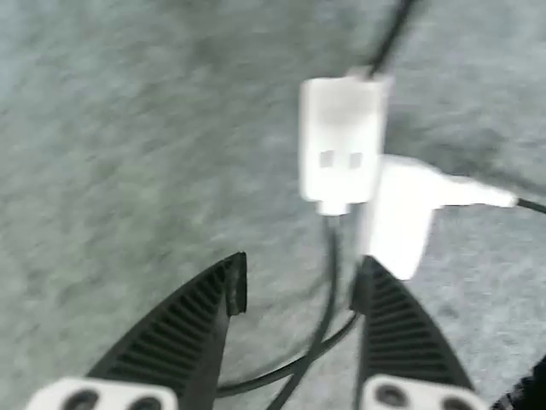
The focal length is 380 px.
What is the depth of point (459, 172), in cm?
17.9
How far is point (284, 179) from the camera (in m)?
0.179
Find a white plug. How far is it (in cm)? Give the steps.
Pixel: (344, 110)
Endpoints: (329, 214), (347, 74)
Apparent span = √((347 − 329)² + (214 − 74)²) = 141 px
Actual span ≈ 6.1 cm
Depth = focal length × actual span / apparent span = 380 × 6.1 / 141 = 16.4 cm
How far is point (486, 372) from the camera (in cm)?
20.8
